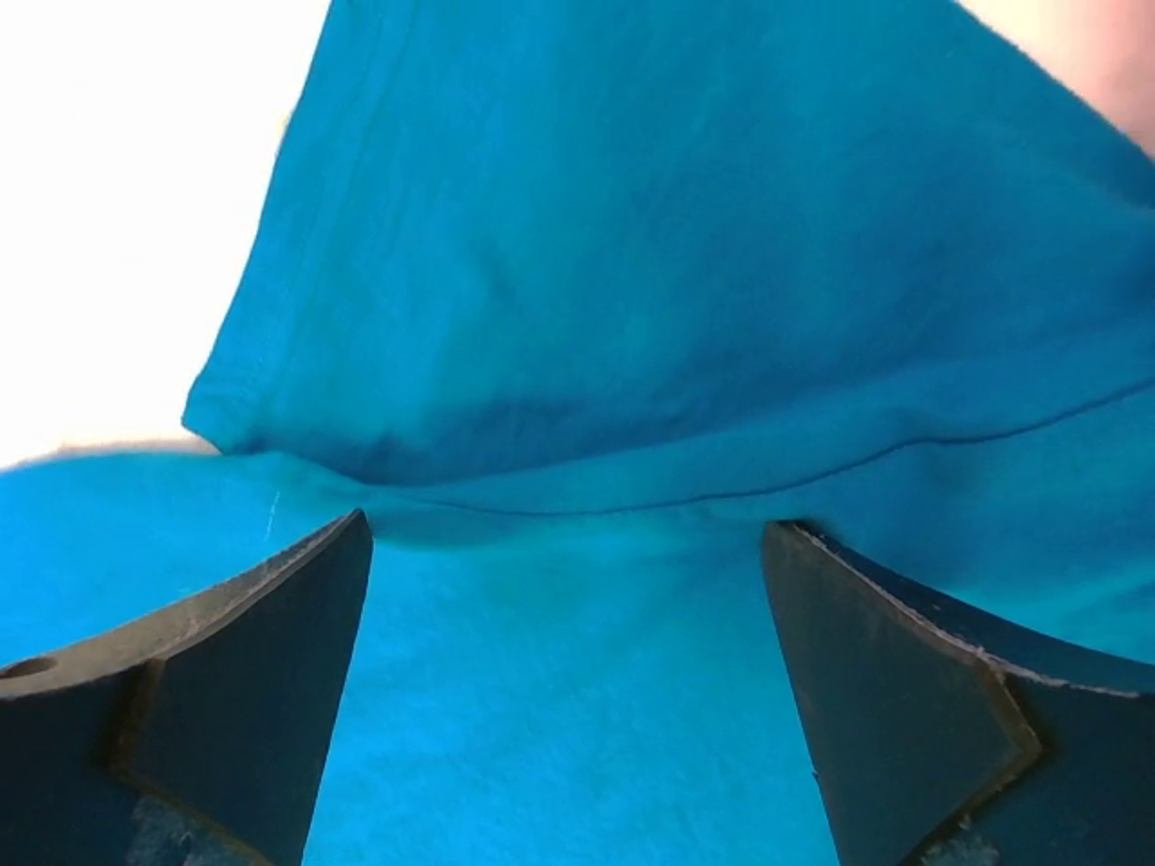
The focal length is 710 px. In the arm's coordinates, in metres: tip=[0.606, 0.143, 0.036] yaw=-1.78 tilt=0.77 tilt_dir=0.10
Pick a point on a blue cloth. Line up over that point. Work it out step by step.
Blue cloth: at (619, 287)
Where the gripper would land: (571, 527)
Offset right in the picture ~ 0.010 m
Offset up in the picture ~ 0.051 m
Picture right, in the arm's axes = (cos(yaw), sin(yaw)) = (cos(-1.78), sin(-1.78)) = (-0.208, -0.978)
Picture up, in the arm's axes = (-sin(yaw), cos(yaw)) = (0.978, -0.208)
Move = offset right * picture right + offset up * picture up = 0.010 * (-0.208, -0.978) + 0.051 * (0.978, -0.208) = (0.048, -0.020) m
Goal = tip + move = (0.606, 0.143) + (0.048, -0.020) = (0.654, 0.123) m
Distance to move = sqrt(0.048**2 + (-0.020)**2) = 0.052 m
Lined up before moving (within 0.02 m)? 0.052 >= 0.02, so no
